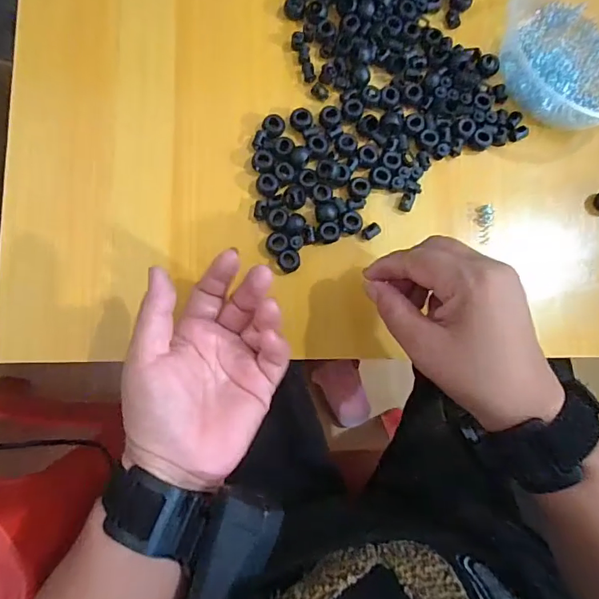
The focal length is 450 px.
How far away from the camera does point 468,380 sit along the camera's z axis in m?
0.249

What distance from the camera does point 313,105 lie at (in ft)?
1.168

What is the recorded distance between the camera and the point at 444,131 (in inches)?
14.02

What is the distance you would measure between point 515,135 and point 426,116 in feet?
0.236

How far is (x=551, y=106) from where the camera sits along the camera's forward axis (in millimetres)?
343

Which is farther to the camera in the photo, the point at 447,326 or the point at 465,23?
the point at 465,23

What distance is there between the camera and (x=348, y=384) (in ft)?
2.687

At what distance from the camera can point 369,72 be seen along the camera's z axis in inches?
13.93

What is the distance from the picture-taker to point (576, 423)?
0.799ft

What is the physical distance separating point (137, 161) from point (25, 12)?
15.6cm

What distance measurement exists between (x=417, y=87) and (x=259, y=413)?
0.909ft

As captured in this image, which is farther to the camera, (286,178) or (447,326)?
(286,178)

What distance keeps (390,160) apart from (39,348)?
300mm

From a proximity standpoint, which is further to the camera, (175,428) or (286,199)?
(286,199)

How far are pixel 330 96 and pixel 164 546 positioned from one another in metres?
0.328

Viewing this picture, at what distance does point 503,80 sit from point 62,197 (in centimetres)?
36.2

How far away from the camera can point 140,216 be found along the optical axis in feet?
1.118

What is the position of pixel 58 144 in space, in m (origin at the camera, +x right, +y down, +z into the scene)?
(-0.190, -0.122, 0.339)

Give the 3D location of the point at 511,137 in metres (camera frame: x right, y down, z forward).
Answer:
(0.169, -0.130, 0.364)

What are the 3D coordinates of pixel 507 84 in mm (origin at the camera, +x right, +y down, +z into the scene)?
(166, -173, 362)

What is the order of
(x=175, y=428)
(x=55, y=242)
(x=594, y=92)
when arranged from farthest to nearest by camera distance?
1. (x=594, y=92)
2. (x=55, y=242)
3. (x=175, y=428)

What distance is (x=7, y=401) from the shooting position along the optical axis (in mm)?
782

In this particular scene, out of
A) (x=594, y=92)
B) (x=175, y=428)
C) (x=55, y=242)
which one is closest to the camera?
(x=175, y=428)
